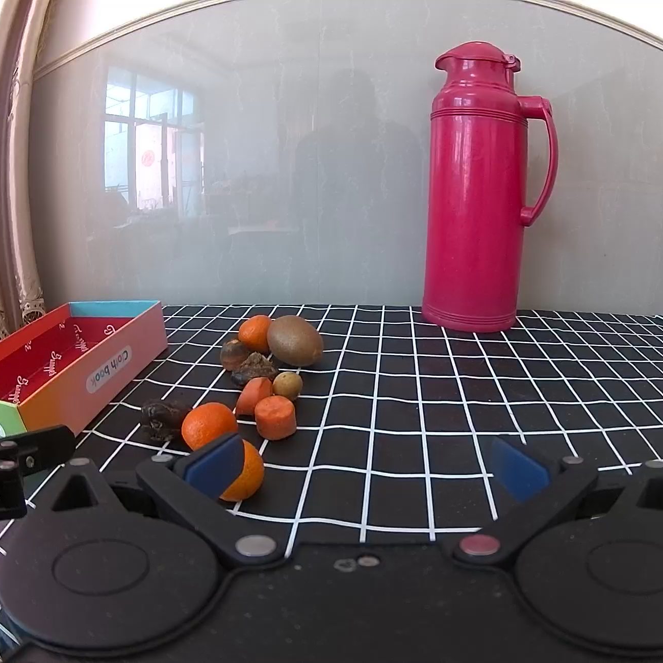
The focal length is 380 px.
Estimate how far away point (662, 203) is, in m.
0.49
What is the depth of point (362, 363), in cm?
38.7
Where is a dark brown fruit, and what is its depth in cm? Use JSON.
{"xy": [254, 366], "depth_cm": 32.7}
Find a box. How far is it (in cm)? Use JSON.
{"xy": [53, 351], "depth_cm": 36.5}
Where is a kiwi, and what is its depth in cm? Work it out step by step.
Position in the image: (294, 341)
Opposite edges: (267, 341), (322, 341)
Size in the image = 322 - 267 = 55 px
Actual size ~ 5.6 cm
Depth = focal length * actual size / size in the image = 380 * 5.6 / 55 = 38.7 cm
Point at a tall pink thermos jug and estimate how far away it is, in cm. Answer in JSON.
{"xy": [478, 210], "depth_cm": 42.4}
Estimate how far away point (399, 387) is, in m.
0.35
